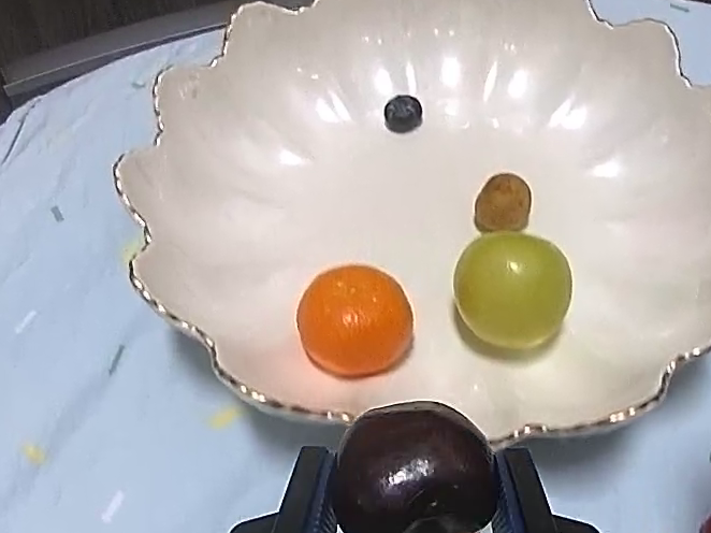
Would the green fruit at (513, 279) take up less of the picture if it were relocated to the dark cherry at (411, 478)'s position?
Options: yes | no
=> no
If paper is unrolled rightward across the image from beyond both, which of the orange at (352, 313) or the green fruit at (513, 279) vanishes under it first?
Options: the green fruit | the orange
=> the orange
Approaching the orange at (352, 313) to sweep it over to the green fruit at (513, 279): come at it from the right or left, in camera terms?
Options: left | right
=> left
Suppose a depth sensor's output is colored so far things are bright and near things are dark. Which of the dark cherry at (411, 478) or the orange at (352, 313) shows up brighter?
Options: the dark cherry | the orange
=> the orange
